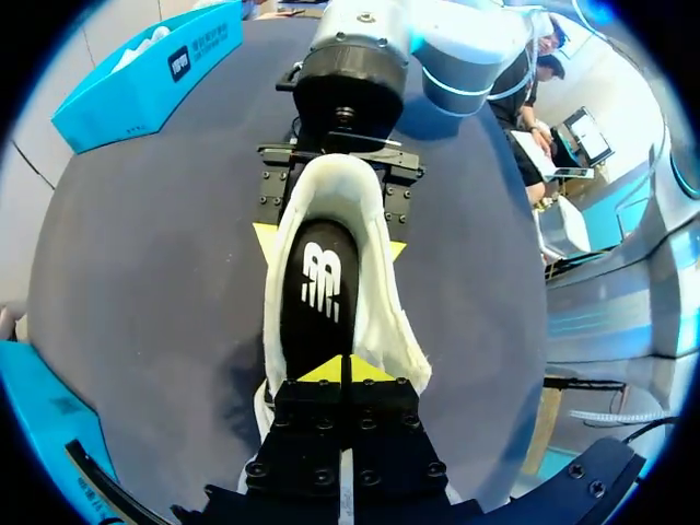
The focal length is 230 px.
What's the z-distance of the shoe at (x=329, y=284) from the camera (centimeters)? ~14.0 cm.
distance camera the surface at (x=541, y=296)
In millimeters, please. ~272 mm.
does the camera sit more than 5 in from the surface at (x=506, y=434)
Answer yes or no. Yes.
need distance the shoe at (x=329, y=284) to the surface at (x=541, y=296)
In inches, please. ~13.8 in.
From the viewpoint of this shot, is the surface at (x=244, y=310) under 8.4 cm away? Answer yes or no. No.
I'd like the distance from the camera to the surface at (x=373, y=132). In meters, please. ~0.146 m.
